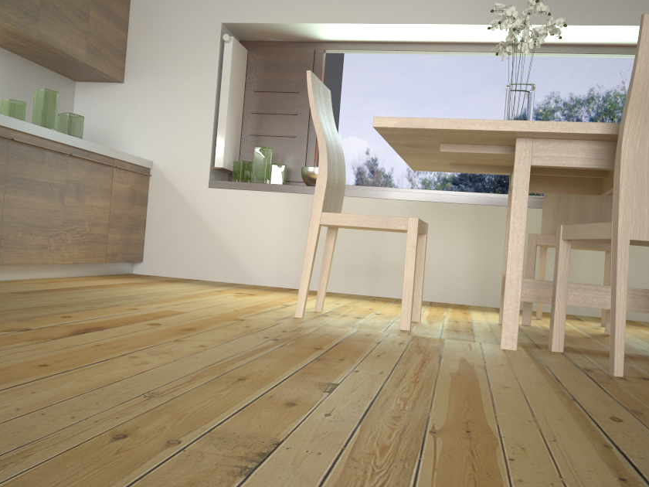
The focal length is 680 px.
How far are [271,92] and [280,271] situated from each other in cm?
137

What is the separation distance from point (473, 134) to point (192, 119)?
2.83 metres

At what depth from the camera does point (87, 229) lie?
13.3ft

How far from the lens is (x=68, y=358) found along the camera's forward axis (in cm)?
155

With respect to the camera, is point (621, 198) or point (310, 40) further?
point (310, 40)

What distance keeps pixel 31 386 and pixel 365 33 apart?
3.96 metres

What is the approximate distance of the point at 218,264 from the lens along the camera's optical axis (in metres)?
4.68

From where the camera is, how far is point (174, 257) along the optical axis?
187 inches

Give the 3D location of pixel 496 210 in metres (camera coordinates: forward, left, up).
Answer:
(4.34, -1.08, 0.21)

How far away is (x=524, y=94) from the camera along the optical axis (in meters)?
2.74

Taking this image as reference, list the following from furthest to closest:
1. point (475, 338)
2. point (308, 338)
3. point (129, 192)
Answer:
point (129, 192)
point (475, 338)
point (308, 338)

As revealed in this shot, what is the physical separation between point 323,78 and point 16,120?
2350 millimetres

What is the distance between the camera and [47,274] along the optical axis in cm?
379

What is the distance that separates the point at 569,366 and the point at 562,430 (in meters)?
0.85

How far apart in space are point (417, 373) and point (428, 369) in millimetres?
93

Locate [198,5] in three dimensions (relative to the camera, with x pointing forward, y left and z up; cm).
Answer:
(475, 88, 166)

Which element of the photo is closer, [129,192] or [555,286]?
[555,286]

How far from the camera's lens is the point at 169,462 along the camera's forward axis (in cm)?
90

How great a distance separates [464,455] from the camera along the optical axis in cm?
105

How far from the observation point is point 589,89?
4.66m

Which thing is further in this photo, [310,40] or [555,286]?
[310,40]

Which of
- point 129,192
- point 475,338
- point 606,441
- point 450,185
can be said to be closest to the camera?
point 606,441

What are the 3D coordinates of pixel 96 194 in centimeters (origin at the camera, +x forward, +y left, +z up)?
(411, 138, 30)
